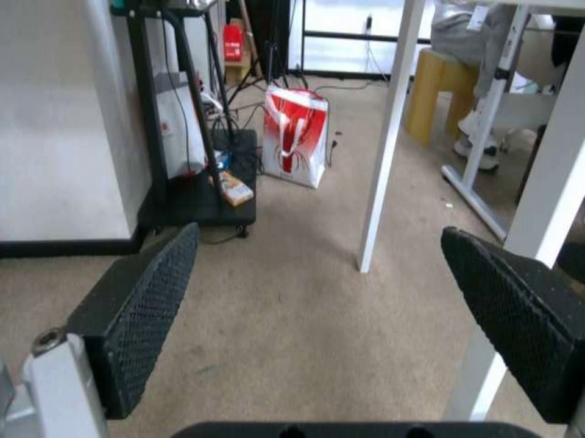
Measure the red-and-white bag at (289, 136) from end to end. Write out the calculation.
Physical size: about 29.0 cm
Endpoints: (264, 135), (326, 138)
Size in the image = sqrt((326 - 264)^2 + (138 - 135)^2) = 62 px
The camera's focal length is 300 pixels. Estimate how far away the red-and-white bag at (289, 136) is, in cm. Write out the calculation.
Distance = focal length * physical size / size in the image = 300 * 29.0 / 62 = 140.3 cm
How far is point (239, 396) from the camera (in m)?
0.709
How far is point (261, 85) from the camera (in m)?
2.517
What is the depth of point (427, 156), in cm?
174.5
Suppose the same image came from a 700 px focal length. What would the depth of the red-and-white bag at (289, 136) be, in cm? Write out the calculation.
Distance = focal length * physical size / size in the image = 700 * 29.0 / 62 = 327.4 cm
